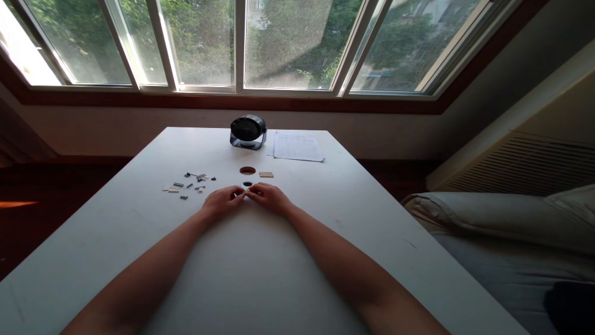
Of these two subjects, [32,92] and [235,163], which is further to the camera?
[32,92]

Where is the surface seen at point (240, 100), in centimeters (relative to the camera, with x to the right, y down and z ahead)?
(-41.8, -67.3, 124.5)

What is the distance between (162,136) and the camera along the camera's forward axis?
761 millimetres

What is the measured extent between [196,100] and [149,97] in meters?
0.357

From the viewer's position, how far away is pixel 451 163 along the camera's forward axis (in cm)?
212.8

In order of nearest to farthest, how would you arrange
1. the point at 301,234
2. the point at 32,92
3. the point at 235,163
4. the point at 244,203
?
the point at 301,234 < the point at 244,203 < the point at 235,163 < the point at 32,92

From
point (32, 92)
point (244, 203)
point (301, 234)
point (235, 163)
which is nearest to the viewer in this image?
point (301, 234)

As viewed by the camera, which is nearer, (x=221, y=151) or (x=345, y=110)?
(x=221, y=151)

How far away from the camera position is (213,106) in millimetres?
1239

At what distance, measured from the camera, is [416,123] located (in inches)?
78.45

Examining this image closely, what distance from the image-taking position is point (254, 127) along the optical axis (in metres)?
0.696

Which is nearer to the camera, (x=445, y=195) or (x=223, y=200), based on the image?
(x=223, y=200)

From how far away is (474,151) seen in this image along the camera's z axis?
195.8 centimetres

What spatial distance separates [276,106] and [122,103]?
1244 mm

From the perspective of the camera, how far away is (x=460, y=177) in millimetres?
2089

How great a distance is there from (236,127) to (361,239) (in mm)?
629

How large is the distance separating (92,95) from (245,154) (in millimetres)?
1483

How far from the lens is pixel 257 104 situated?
1333 millimetres

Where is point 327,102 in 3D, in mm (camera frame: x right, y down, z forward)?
(226, -676, 1472)

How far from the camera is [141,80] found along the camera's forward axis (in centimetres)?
95.2

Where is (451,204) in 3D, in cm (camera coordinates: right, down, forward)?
(71.1, 22.7, 113.6)

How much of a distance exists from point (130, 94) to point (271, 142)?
1.245 m

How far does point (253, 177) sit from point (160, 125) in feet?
4.187
